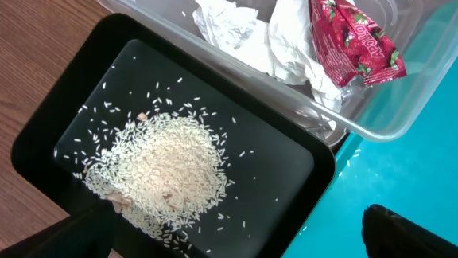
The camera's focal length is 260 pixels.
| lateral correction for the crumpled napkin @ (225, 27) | Left |
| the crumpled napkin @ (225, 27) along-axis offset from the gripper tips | 16.0 centimetres |
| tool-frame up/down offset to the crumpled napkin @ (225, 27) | 4.9 centimetres up |
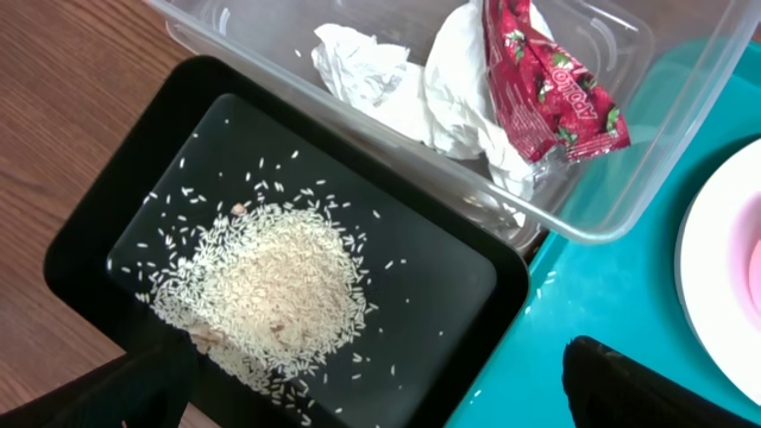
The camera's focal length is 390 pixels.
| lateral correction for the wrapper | Right |
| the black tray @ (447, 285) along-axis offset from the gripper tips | 14.5 centimetres |
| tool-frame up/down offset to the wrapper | 4.1 centimetres up |
